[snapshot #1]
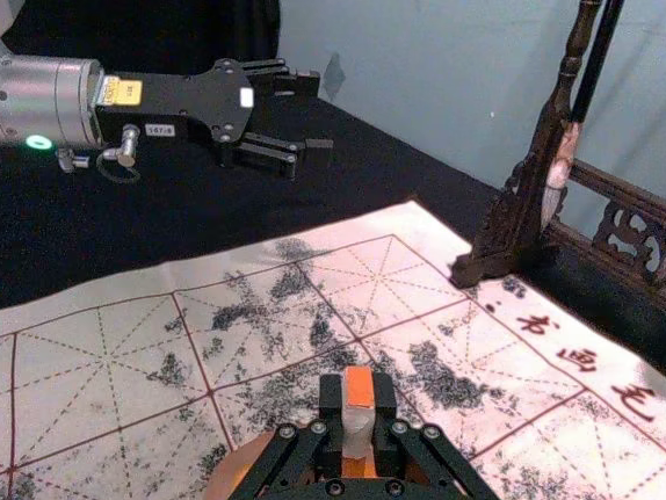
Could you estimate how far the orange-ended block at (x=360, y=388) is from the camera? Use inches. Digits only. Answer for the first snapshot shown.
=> 5.8
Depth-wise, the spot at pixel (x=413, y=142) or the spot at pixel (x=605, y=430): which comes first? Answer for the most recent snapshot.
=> spot at pixel (x=605, y=430)
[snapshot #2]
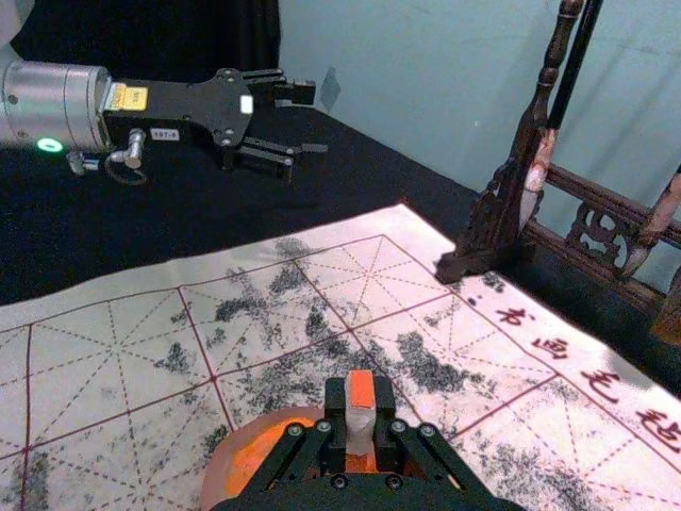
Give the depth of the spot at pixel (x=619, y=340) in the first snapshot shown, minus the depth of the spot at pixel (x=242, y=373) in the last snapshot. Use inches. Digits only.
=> 1.6
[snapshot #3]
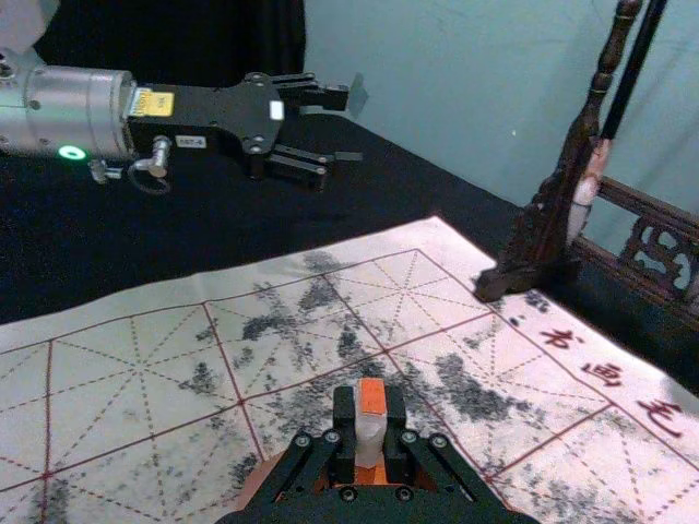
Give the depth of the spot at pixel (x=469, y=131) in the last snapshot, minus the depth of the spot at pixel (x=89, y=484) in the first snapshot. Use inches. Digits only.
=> 11.8
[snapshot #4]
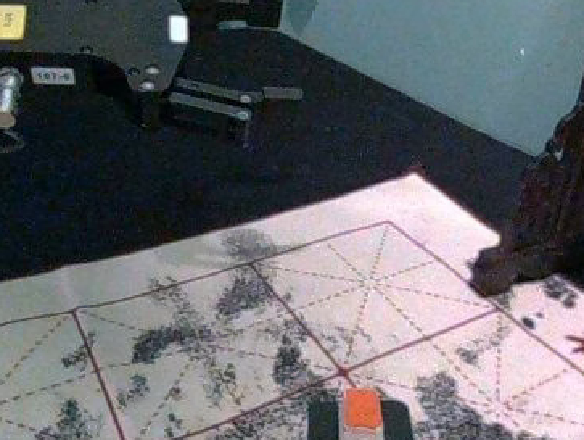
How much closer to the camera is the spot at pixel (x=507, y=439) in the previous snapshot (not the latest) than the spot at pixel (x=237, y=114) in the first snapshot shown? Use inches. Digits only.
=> 2.2
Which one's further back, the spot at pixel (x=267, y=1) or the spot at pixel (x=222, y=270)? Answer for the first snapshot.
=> spot at pixel (x=267, y=1)
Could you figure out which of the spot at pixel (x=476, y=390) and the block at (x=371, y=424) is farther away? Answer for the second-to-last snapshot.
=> spot at pixel (x=476, y=390)
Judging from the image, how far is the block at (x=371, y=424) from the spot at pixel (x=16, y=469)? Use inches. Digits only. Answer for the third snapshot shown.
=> 7.6
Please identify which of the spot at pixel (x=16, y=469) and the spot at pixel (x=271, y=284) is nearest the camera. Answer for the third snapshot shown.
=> spot at pixel (x=16, y=469)
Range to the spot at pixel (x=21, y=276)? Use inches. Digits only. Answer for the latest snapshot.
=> 13.9
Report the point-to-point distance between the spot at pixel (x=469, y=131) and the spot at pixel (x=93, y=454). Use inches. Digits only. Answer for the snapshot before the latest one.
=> 19.0
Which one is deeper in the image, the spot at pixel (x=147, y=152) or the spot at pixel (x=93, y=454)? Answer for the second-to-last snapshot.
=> spot at pixel (x=147, y=152)
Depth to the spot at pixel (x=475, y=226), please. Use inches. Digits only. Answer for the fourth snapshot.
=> 15.7
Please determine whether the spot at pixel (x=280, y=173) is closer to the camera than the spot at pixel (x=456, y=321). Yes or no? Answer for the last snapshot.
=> no
